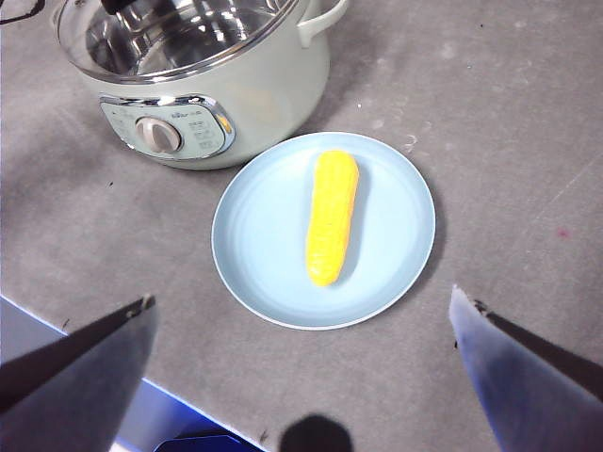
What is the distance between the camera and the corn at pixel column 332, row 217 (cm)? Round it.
The corn at pixel column 332, row 217 sits about 36 cm away.
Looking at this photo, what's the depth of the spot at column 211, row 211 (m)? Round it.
Roughly 0.44 m.
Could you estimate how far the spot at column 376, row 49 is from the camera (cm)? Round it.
Its depth is about 51 cm.
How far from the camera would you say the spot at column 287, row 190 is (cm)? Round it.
42 cm from the camera.
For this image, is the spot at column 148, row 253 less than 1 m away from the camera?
Yes.
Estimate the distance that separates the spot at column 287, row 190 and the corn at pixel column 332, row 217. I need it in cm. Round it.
Just about 8 cm.
